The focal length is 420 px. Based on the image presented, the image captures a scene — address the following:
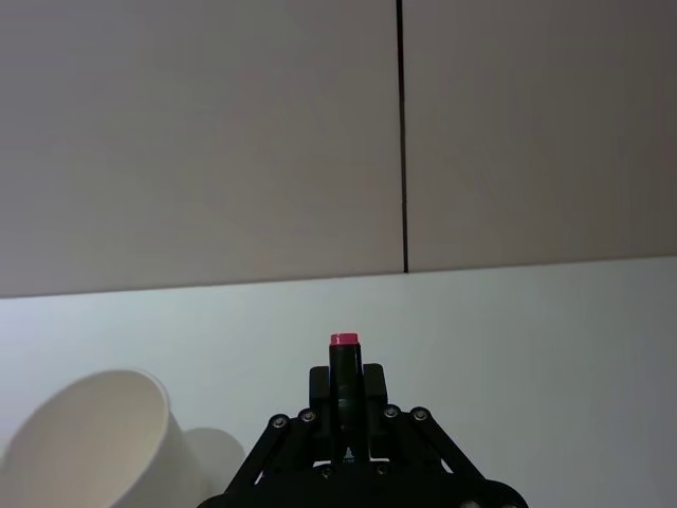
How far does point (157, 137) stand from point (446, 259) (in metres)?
0.28

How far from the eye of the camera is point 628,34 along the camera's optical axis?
0.837 feet

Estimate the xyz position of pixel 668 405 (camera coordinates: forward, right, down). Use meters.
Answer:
(0.281, 0.226, 0.103)

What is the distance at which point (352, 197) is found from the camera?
358mm

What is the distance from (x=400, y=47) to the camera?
0.27 m

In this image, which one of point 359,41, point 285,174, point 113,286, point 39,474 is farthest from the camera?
point 113,286

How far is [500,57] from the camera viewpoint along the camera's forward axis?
0.888ft

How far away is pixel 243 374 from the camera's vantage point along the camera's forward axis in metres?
0.34

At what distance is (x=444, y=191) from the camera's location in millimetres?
348

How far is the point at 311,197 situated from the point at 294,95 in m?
0.09

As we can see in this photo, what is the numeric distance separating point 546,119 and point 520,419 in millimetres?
214

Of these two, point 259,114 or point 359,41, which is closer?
point 359,41

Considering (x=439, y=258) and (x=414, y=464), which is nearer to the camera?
(x=414, y=464)

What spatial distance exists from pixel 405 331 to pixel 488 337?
0.07 m

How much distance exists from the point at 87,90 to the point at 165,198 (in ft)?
0.33

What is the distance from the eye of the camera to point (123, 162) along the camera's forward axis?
34.5 cm

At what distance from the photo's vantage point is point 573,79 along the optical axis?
0.28m

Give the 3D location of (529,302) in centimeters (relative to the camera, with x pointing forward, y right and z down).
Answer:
(35.1, 16.4, 4.0)

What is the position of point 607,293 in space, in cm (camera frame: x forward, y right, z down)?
(34.7, 22.8, 3.3)

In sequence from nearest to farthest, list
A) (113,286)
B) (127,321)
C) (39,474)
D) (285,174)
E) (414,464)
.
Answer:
(414,464), (39,474), (285,174), (127,321), (113,286)

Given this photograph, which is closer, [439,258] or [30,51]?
[30,51]

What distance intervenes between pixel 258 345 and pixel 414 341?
130 mm

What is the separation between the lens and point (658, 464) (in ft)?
0.85
